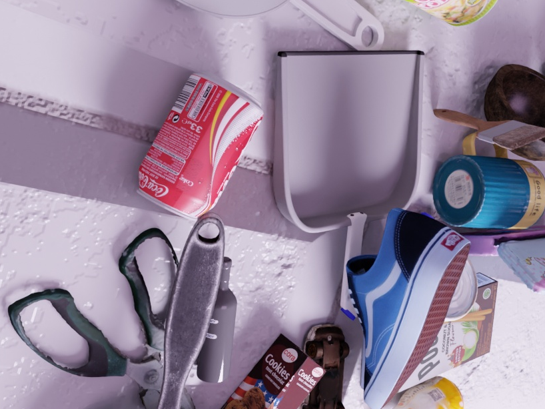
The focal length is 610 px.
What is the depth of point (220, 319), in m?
0.53
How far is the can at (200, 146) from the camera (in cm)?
47.7
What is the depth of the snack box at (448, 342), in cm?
73.2
